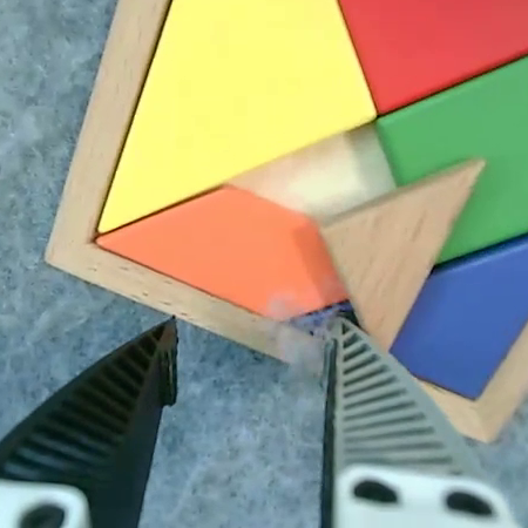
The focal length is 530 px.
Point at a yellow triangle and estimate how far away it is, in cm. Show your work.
Position in the image: (246, 70)
Endpoints: (171, 3), (241, 171)
Size in the image = √((241 - 171)² + (171 - 3)²) = 182 px
Actual size ≈ 3.9 cm
Distance = focal length · actual size / size in the image = 530 · 3.9 / 182 = 11.4 cm
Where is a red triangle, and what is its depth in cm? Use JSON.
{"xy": [457, 19], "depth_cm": 10.4}
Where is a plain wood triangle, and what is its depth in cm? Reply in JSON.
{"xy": [398, 241], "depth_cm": 11.7}
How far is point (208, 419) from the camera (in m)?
0.151
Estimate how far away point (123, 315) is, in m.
0.145
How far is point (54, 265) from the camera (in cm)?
13.8
